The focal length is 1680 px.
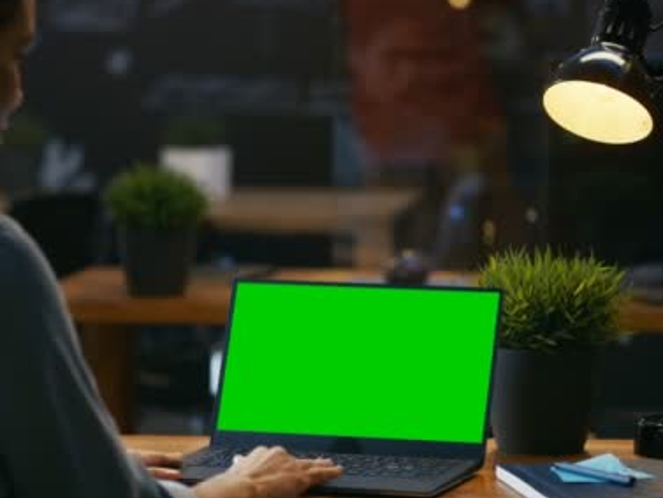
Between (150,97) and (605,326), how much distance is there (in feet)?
15.5

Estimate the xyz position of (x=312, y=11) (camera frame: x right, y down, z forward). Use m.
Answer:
(-0.08, -0.92, 6.54)

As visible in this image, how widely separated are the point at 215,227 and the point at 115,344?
2106mm

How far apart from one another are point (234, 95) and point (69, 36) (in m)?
0.71

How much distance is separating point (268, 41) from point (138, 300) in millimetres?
2875

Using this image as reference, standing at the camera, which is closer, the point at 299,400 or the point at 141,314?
the point at 299,400

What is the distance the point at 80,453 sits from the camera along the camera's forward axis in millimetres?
1488

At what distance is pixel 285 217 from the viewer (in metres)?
5.89

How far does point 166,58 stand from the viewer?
6665mm

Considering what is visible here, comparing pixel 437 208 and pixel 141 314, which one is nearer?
pixel 141 314

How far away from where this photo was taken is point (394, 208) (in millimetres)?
6050

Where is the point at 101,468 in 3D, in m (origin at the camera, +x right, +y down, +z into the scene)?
(-0.21, 0.20, 1.50)

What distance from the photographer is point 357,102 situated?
6092mm

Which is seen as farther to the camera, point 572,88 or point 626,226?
point 626,226

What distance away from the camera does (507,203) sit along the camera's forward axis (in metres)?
5.62

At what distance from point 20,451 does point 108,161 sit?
5.33 m

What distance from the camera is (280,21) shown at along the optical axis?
259 inches

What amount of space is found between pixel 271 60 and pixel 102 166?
81cm

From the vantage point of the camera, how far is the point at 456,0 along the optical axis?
5.67 metres

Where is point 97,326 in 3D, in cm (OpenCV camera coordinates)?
(-56, 19, 403)

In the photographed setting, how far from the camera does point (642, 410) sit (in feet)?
10.4

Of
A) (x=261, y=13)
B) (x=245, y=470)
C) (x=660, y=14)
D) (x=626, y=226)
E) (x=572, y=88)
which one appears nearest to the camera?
(x=245, y=470)

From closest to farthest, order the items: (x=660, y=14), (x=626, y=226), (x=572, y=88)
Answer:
(x=572, y=88) < (x=626, y=226) < (x=660, y=14)
